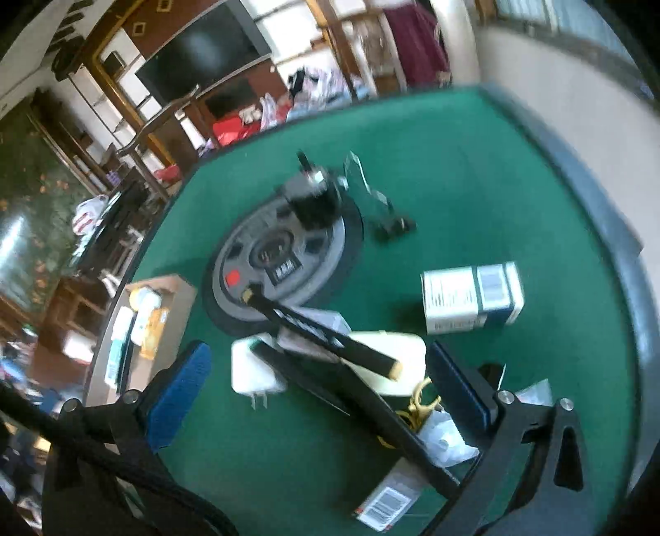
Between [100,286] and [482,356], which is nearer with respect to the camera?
[482,356]

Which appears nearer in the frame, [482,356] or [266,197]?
[482,356]

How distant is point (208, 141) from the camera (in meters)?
2.064

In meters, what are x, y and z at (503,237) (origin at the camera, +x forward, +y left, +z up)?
(0.190, -0.174, 0.032)

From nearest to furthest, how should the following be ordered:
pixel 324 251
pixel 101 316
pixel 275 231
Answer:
pixel 324 251
pixel 275 231
pixel 101 316

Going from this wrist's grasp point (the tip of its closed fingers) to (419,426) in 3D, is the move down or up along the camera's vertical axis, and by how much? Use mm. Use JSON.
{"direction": "down", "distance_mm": 61}

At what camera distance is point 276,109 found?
61.41 inches

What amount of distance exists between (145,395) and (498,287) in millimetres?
197

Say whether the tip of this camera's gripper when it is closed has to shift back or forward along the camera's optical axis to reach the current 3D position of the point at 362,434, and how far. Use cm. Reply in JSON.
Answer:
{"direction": "forward", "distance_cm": 2.6}

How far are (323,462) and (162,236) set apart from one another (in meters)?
0.531

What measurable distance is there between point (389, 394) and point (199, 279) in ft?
0.958

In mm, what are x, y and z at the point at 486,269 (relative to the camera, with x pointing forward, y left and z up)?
(149, -118, 2)

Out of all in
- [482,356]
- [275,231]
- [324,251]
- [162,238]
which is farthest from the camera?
[162,238]

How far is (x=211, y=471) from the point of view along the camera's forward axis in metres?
0.172

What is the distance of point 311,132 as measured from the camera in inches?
18.15

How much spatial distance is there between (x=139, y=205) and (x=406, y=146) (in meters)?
1.856

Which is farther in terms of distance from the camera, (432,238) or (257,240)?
(257,240)

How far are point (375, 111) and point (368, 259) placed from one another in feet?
1.164

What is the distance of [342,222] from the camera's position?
280 mm

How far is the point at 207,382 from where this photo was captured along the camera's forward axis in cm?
23.2

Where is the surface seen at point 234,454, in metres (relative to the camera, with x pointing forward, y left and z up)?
(0.177, 0.075, -0.165)

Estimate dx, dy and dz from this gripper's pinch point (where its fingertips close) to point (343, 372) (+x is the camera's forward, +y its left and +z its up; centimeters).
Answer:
(2.9, -1.6, -3.0)

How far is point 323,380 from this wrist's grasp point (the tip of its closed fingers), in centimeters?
5.9

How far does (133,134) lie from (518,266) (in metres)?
3.251

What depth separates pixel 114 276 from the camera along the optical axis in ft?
4.838

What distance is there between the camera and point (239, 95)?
173.6 cm

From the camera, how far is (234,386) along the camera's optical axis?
0.194 metres
